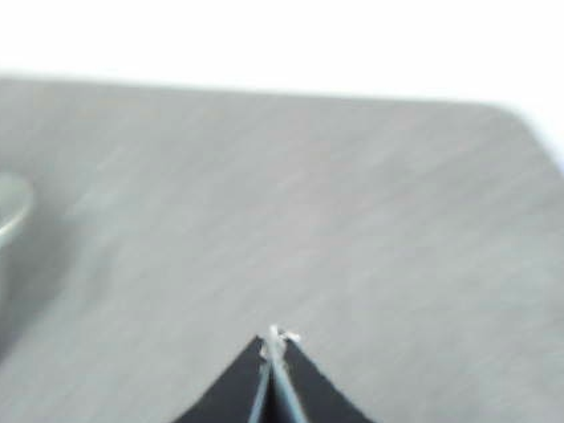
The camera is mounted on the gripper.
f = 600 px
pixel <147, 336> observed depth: 46.1 cm
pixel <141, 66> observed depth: 77.6 cm
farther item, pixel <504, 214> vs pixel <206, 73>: pixel <206, 73>
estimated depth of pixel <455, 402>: 44.3 cm
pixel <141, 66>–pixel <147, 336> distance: 43.0 cm
